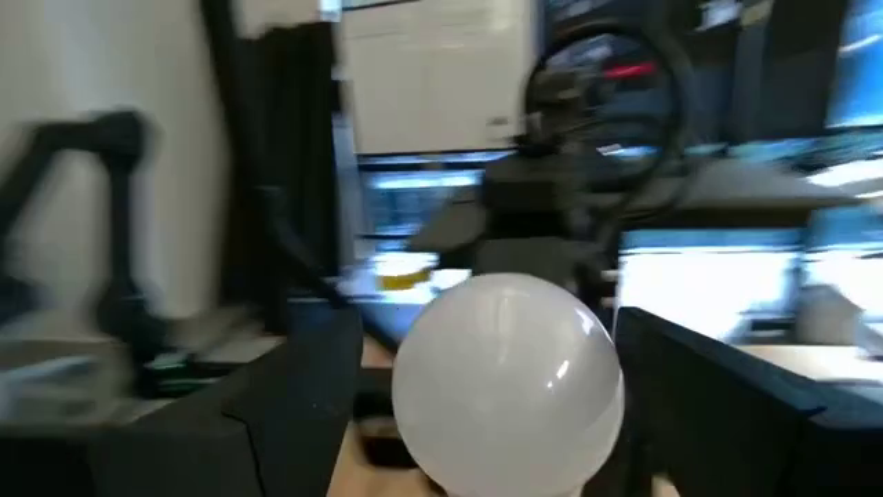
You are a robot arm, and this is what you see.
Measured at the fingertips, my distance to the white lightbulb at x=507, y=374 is 14 millimetres.
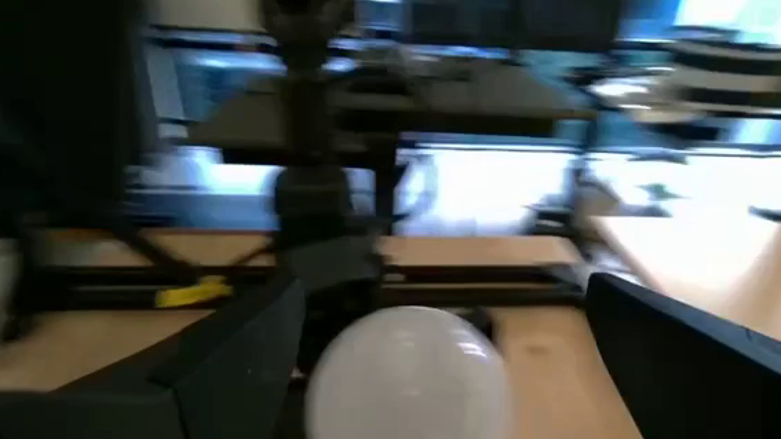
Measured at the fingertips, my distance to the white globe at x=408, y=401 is 32 millimetres.
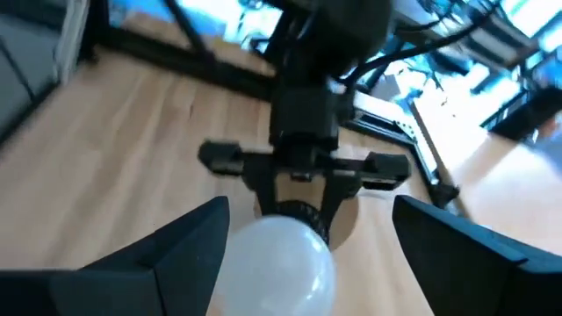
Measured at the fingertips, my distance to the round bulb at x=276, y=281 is 40 millimetres.
